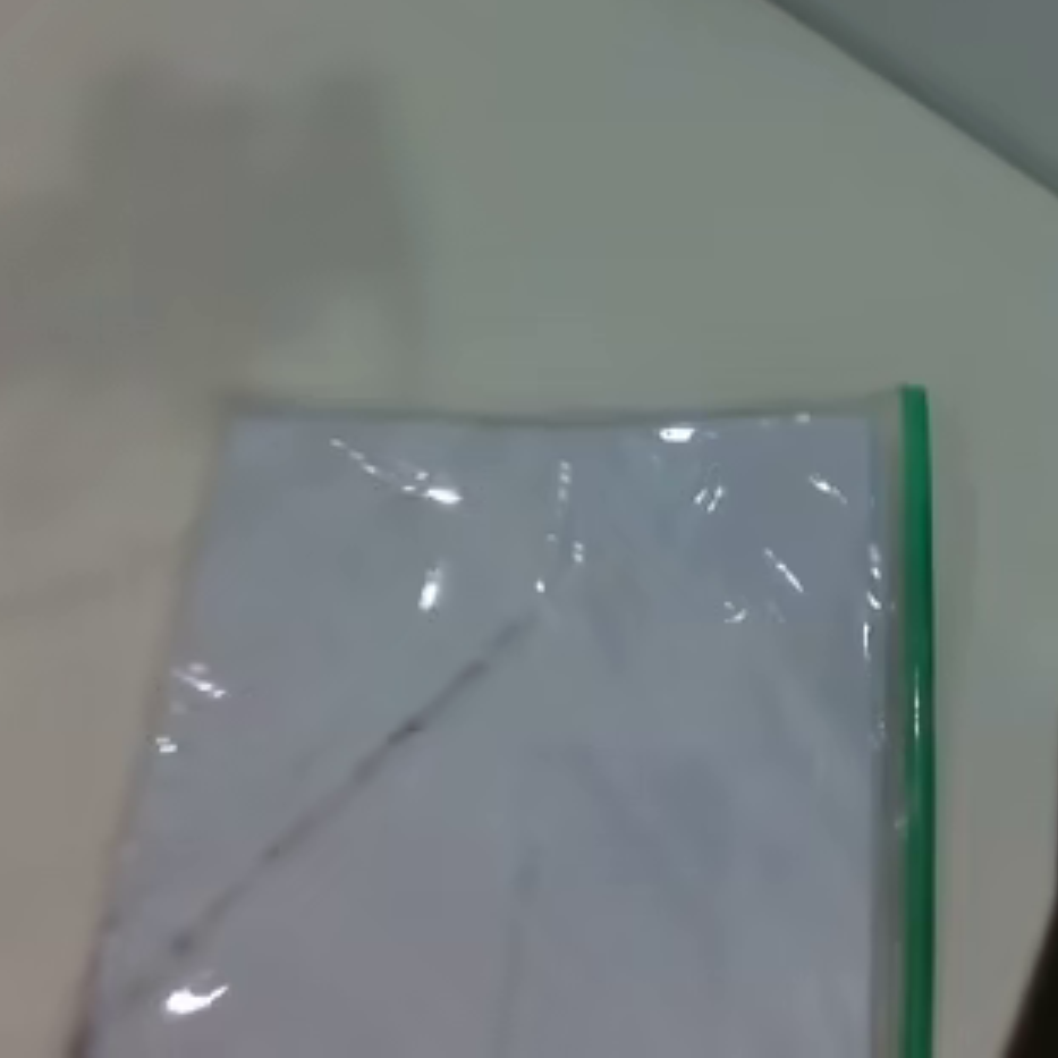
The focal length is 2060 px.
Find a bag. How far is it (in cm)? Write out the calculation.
Pixel: (542, 756)
Endpoints: (154, 724), (927, 724)
Apparent span = 927 - 154 = 773 px
True span ≈ 23.2 cm
Depth = focal length × true span / apparent span = 2060 × 23.2 / 773 = 61.8 cm
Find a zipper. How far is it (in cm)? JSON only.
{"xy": [913, 719], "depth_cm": 64.1}
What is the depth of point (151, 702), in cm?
62.5
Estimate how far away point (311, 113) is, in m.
0.768
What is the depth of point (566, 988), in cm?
58.3
